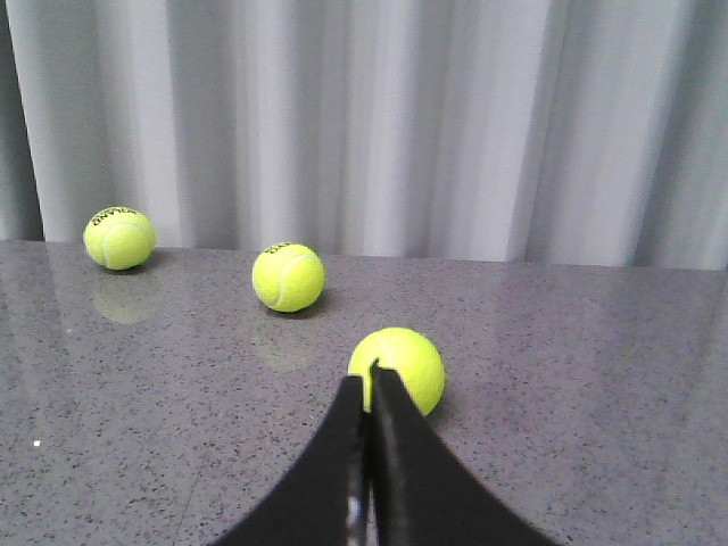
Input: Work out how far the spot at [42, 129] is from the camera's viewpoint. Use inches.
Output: 24.8in
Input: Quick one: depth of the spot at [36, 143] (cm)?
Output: 63.7cm
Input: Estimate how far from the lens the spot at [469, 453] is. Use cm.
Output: 37.6cm
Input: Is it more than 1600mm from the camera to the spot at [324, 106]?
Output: no
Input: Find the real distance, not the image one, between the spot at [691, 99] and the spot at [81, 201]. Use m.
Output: 0.722m
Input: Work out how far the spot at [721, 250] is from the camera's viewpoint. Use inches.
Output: 27.5in
